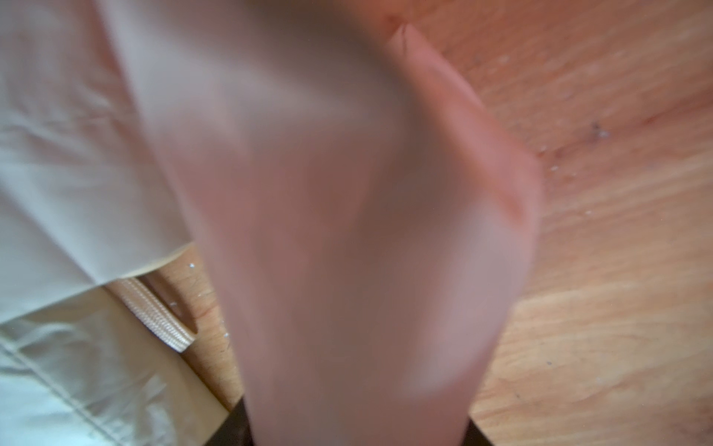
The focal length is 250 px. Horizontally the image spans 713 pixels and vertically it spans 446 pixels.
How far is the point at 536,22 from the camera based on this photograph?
62 mm

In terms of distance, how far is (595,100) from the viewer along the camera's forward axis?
67mm

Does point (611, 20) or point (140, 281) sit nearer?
point (611, 20)

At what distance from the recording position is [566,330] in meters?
0.096

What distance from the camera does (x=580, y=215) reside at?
0.079 m

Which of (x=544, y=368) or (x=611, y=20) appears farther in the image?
(x=544, y=368)

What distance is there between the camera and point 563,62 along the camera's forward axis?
0.064 m

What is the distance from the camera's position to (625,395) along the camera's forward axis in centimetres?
10.5

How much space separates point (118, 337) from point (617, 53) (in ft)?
0.564

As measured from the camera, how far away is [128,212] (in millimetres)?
62

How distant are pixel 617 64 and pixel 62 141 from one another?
0.131 m

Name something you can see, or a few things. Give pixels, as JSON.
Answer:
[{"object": "close sleeve", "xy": [346, 232]}]

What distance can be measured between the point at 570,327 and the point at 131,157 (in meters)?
0.151

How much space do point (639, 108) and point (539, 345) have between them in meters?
0.082

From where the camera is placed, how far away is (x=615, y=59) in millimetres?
63

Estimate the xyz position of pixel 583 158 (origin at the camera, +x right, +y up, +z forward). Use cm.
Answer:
(6.8, 1.6, 7.2)

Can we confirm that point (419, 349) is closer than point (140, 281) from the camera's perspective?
Yes

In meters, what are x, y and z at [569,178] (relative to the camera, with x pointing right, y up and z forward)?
(0.066, 0.011, 0.075)
